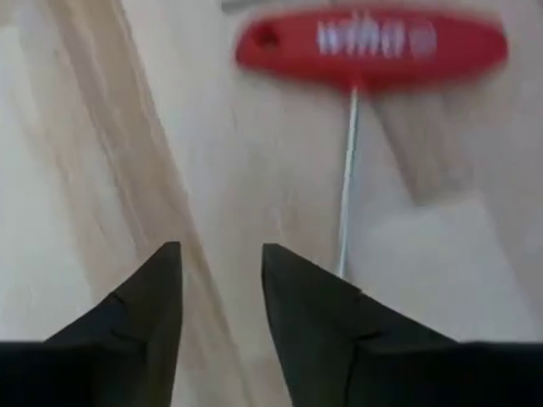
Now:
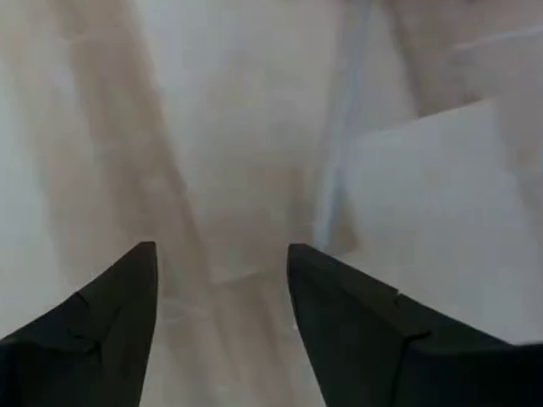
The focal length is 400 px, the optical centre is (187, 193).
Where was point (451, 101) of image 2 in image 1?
[444, 194]
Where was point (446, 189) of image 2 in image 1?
[448, 273]
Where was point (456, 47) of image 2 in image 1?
[443, 147]
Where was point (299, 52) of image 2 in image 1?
[306, 158]
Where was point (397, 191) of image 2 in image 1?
[403, 275]
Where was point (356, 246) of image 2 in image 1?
hidden
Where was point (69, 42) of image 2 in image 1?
[112, 159]
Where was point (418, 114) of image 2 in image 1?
[415, 207]
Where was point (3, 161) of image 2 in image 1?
[61, 260]
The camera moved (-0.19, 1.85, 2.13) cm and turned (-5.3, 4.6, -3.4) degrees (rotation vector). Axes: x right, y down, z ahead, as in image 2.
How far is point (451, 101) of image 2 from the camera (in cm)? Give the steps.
In image 1: (444, 194)
Lens distortion: small
Corrected for the turn = (444, 194) rotated by (5.3, -4.6, 3.4) degrees = (402, 171)
Disparity in y = 171 - 101 = 70 px
Pixels from centre = 171 - 193 = -22 px
Depth = (focal length × move down - pixels from centre × move ahead) / disparity = (400 × 1.85 - (-22) × 2.13) / 70 = (740 - (-46.86)) / 70 = 786.86 / 70 = 11.2 cm
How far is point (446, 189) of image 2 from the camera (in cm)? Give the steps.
In image 1: (448, 273)
Lens distortion: small
Corrected for the turn = (448, 273) rotated by (5.3, -4.6, 3.4) degrees = (397, 246)
Disparity in y = 246 - 189 = 57 px
Pixels from centre = 246 - 193 = 53 px
Depth = (focal length × move down - pixels from centre × move ahead) / disparity = (400 × 1.85 - 53 × 2.13) / 57 = (740 - 112.89) / 57 = 627.11 / 57 = 11.0 cm
